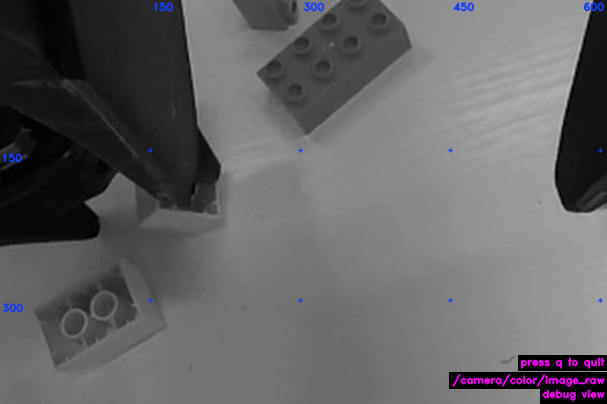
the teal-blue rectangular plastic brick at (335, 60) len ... 0.064 meters.
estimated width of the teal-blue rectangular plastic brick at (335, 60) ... 0.036 meters.
